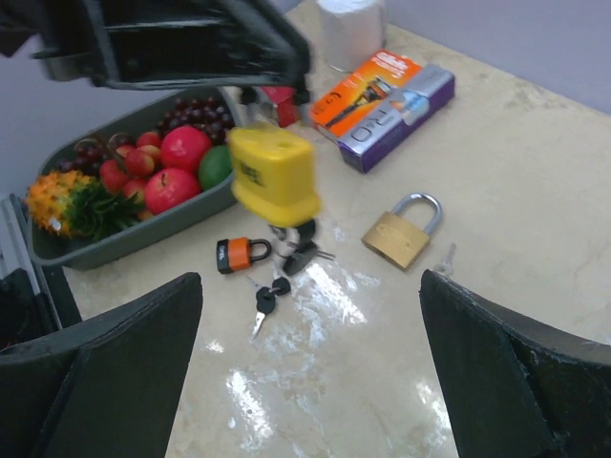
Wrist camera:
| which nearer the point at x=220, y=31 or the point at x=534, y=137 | The point at x=220, y=31 |
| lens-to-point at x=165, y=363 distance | 11.2 centimeters |
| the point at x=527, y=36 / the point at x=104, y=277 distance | 68.3 centimeters |
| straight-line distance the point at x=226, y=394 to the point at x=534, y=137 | 49.7 centimeters |
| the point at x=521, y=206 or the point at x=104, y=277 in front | The point at x=521, y=206 |
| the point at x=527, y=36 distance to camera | 49.5 centimeters |
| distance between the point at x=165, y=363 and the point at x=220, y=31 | 12.7 centimeters |
